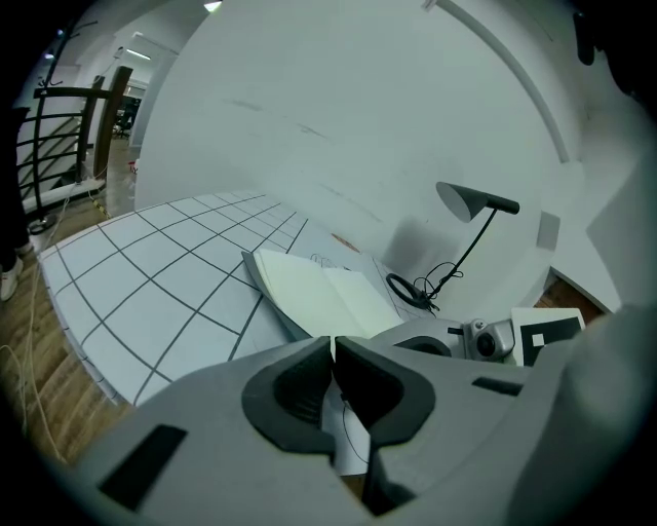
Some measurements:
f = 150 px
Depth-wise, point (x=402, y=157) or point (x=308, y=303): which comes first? Point (x=308, y=303)
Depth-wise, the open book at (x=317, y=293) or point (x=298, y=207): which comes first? The open book at (x=317, y=293)
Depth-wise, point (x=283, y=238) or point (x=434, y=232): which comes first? Point (x=283, y=238)
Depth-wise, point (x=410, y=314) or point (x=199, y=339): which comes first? Point (x=199, y=339)
